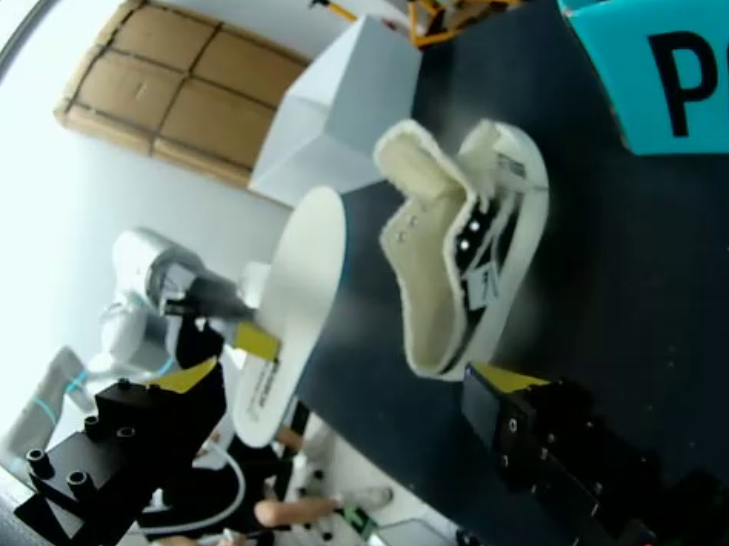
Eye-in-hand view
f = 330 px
Which of the shoe near <463, 240> and the insole near <288, 302> is the camera farther from? Reply in plain English.
Answer: It would be the insole.
So which is further, the spot at pixel <134, 159> or the spot at pixel <559, 183>? Reply in plain English.
Answer: The spot at pixel <134, 159> is further away.
how far between the shoe near <463, 240> and the insole near <288, 302>
Reply in plain English.
Answer: Estimated: 6.1 in.
Which is closer to the camera if you compare the spot at pixel <268, 22> and the spot at pixel <134, 25>? Reply in plain English.
Answer: Looks like the spot at pixel <134, 25>.
Depth of the spot at pixel <479, 492> from the viewer? Reply in plain English.
Answer: 9.3 in from the camera.
Next, the distance between the spot at pixel <559, 183> and the spot at pixel <285, 365>. Reply in plain English.
Answer: They're about 11.7 in apart.
Check if the spot at pixel <83, 120> is closer to camera than the spot at pixel <285, 365>.
Answer: Nope.
